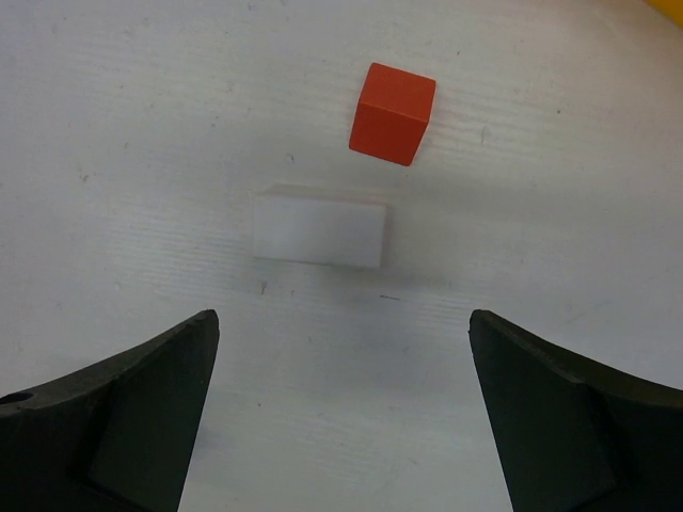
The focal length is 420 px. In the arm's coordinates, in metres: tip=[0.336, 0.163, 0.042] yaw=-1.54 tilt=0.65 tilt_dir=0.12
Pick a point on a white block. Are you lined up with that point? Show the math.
White block: pixel (320, 227)
Where the gripper would land if it went straight down: (355, 272)
Offset right in the picture ≈ -0.015 m
Offset up in the picture ≈ 0.023 m
Picture right, in the arm's axes = (cos(yaw), sin(yaw)) = (cos(-1.54), sin(-1.54)) = (0.031, -1.000)
Picture up, in the arm's axes = (-sin(yaw), cos(yaw)) = (1.000, 0.031)
Move = offset right * picture right + offset up * picture up = -0.015 * (0.031, -1.000) + 0.023 * (1.000, 0.031) = (0.023, 0.016) m
New position = tip + move = (0.336, 0.163) + (0.023, 0.016) = (0.359, 0.179) m
Distance to move = sqrt(0.023^2 + 0.016^2) = 0.028 m
Lined up (within 0.02 m)? 0.028 >= 0.02, so no
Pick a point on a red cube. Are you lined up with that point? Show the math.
Red cube: pixel (393, 113)
Where the gripper would land if it went straight down: (355, 272)
Offset right in the picture ≈ 0.016 m
Offset up in the picture ≈ 0.072 m
Picture right, in the arm's axes = (cos(yaw), sin(yaw)) = (cos(-1.54), sin(-1.54)) = (0.031, -1.000)
Picture up, in the arm's axes = (-sin(yaw), cos(yaw)) = (1.000, 0.031)
Move = offset right * picture right + offset up * picture up = 0.016 * (0.031, -1.000) + 0.072 * (1.000, 0.031) = (0.072, -0.014) m
New position = tip + move = (0.336, 0.163) + (0.072, -0.014) = (0.408, 0.149) m
Distance to move = sqrt(0.072^2 + (-0.014)^2) = 0.073 m
Lined up (within 0.02 m)? 0.073 >= 0.02, so no
